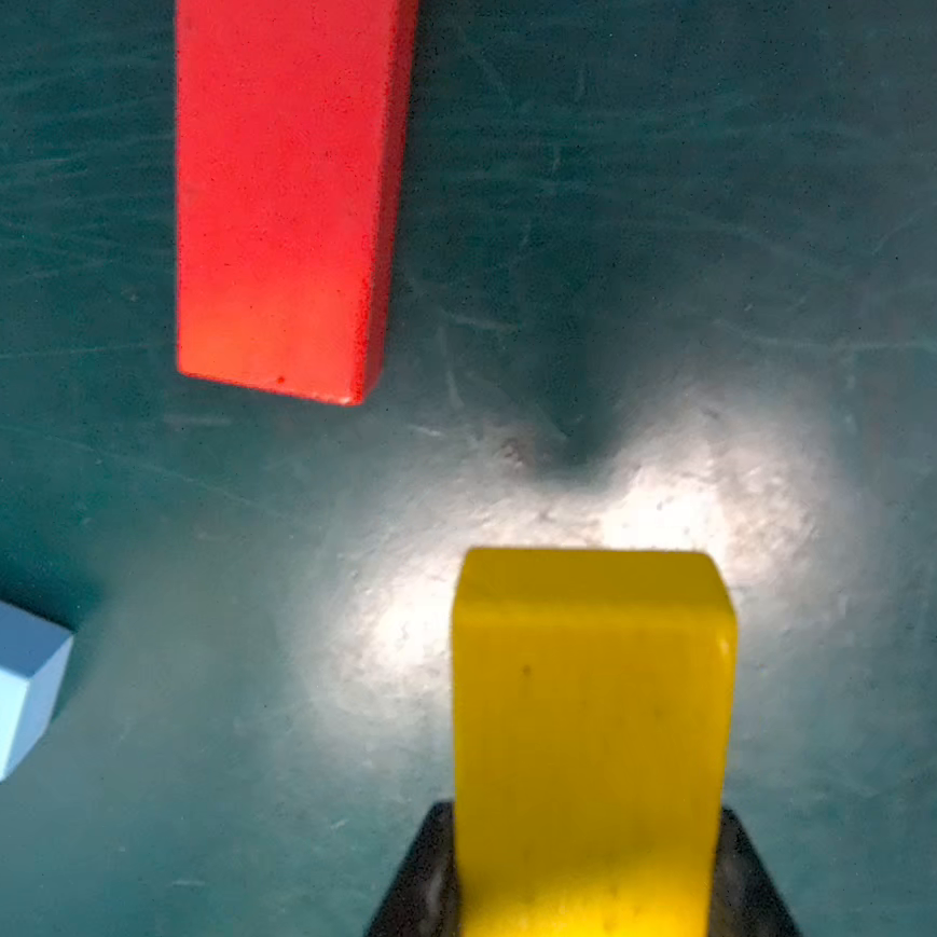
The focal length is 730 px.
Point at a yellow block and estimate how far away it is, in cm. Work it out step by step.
Position in the image: (591, 637)
Edges: (456, 803), (720, 808)
Size in pixels = √((720 - 456)² + (808 - 803)²) = 264 px
Real size ≈ 2.8 cm
Distance from the camera = focal length × real size / size in pixels = 730 × 2.8 / 264 = 7.7 cm
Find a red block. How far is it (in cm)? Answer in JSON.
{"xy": [297, 17], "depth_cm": 10.1}
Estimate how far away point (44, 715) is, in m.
0.153
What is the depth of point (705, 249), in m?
0.124
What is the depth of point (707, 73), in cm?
11.5
